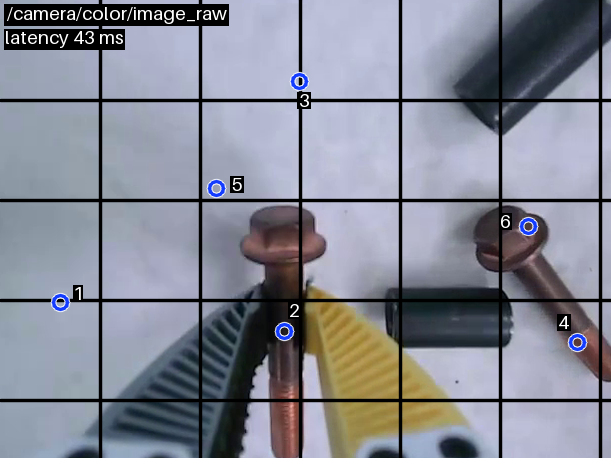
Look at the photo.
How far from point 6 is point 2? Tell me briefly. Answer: Looks like 2.9 inches.
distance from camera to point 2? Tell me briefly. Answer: Estimated at 4.8 inches.
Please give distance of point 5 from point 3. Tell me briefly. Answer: That's roughly 1.6 inches.
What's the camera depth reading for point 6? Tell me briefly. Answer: It's about 4.9 inches away.
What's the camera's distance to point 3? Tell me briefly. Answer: The camera is 4.9 inches from point 3.
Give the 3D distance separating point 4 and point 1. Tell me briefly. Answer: Approximately 6.5 inches.
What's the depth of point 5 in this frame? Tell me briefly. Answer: Depth: 5.3 inches.
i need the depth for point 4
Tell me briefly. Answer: Around 5.5 inches.
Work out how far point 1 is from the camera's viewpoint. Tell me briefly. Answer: I'd estimate 5.8 inches.
